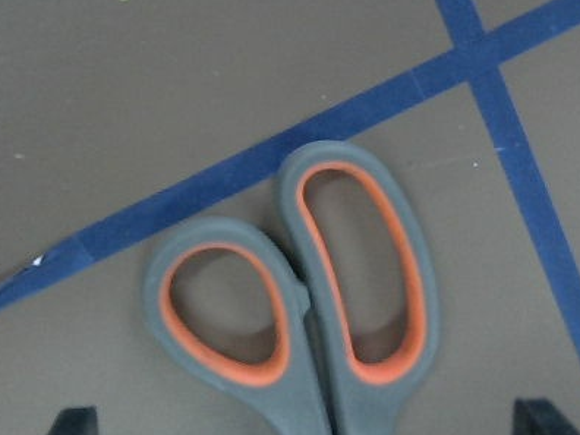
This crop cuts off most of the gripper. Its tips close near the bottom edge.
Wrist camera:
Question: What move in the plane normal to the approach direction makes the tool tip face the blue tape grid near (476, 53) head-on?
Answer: Needs 0.051 m right and 0.088 m up to point at the blue tape grid near (476, 53).

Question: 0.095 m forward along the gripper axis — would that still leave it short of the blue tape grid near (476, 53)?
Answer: no

